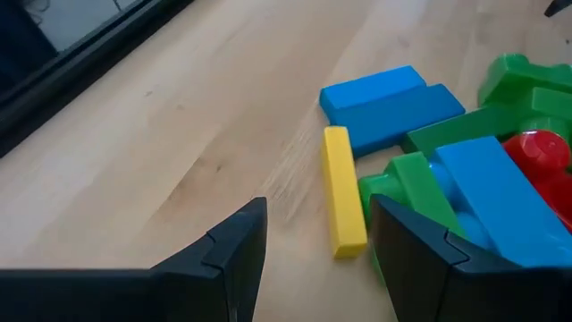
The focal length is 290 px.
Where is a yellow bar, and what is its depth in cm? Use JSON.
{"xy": [349, 233], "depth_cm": 14.3}
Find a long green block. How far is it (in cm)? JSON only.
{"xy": [515, 75], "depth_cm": 19.3}
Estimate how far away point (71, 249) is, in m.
0.158
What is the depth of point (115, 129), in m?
0.201
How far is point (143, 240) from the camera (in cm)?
16.2
